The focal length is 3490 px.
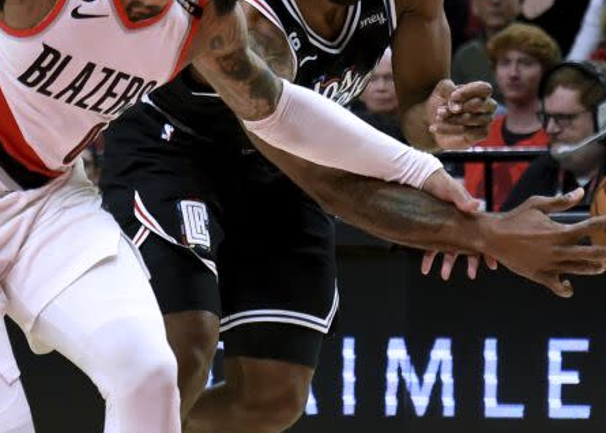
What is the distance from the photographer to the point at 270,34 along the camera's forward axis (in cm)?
1006

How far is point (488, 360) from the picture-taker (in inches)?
513

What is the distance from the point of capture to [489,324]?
1310cm

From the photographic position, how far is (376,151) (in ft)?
30.4

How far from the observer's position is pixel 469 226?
916 centimetres

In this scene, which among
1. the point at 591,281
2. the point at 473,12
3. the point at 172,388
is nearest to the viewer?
the point at 172,388

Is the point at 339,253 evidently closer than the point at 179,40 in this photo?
No

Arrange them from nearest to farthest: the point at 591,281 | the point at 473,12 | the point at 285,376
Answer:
the point at 285,376 → the point at 591,281 → the point at 473,12

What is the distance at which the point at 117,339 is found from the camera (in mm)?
8099

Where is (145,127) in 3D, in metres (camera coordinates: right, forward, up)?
(-0.49, 10.73, 0.27)

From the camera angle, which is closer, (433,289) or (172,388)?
(172,388)

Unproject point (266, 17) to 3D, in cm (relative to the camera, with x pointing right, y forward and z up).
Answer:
(-11, 1016, 58)

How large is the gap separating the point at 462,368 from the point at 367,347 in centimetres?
40

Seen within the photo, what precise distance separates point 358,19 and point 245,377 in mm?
1145

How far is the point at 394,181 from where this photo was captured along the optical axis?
957 cm

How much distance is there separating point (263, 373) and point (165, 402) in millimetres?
2348

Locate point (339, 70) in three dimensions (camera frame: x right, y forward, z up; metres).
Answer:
(0.11, 10.69, 0.45)

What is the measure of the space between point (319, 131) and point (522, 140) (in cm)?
628

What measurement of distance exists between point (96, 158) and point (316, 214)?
451 centimetres

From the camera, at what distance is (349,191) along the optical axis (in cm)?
981

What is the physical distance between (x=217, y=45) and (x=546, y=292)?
14.8 ft

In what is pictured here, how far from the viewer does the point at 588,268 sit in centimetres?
875

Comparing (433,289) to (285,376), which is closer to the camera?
(285,376)
